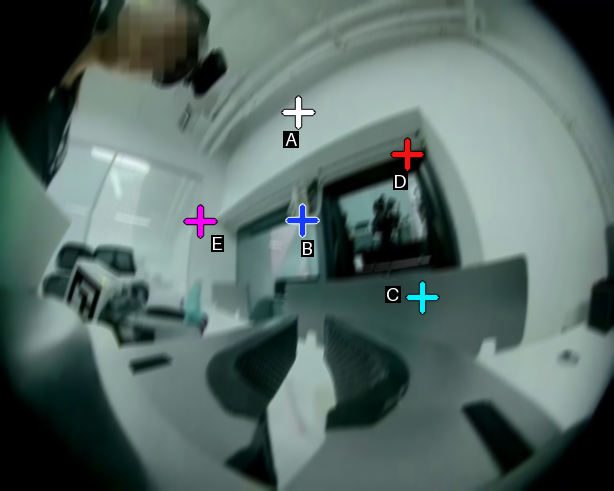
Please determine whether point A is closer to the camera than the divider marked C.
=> No.
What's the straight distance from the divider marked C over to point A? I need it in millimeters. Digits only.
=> 1520
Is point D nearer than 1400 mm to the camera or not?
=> Yes.
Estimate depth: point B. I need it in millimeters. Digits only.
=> 1001
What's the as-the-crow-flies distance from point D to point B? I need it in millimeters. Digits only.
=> 792
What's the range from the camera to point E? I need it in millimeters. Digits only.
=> 1507
